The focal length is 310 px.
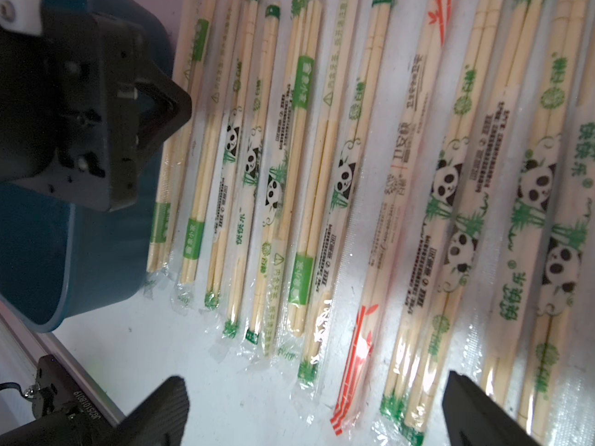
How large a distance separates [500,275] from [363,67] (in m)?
0.117

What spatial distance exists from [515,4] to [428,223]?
0.310 ft

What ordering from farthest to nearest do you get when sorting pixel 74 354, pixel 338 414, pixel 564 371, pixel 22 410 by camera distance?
pixel 22 410 → pixel 74 354 → pixel 338 414 → pixel 564 371

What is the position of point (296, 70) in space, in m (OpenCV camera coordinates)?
(0.000, -0.086, 0.185)

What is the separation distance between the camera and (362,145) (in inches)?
6.40

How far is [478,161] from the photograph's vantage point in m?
0.130

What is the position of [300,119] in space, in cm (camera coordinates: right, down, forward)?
(0.2, -5.7, 18.3)

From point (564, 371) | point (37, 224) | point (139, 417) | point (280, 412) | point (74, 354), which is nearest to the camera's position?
point (139, 417)

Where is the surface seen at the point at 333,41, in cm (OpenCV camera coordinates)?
(2.1, -9.5, 17.1)

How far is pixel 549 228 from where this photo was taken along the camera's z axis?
0.387 ft

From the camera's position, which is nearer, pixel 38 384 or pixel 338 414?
pixel 338 414

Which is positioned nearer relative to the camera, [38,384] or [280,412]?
[280,412]

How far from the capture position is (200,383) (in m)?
0.238

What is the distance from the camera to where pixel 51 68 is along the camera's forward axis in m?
0.124

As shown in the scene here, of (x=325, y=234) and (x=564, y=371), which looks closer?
(x=564, y=371)

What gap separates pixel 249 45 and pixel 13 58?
129mm

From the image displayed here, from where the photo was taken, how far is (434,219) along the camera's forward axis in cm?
14.0

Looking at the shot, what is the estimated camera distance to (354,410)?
16.3cm

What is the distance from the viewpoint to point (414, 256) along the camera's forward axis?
148 mm

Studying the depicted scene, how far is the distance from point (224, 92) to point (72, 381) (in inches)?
12.67

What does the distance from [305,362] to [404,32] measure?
0.580ft

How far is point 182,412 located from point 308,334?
9.5cm

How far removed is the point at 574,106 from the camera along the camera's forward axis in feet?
0.369
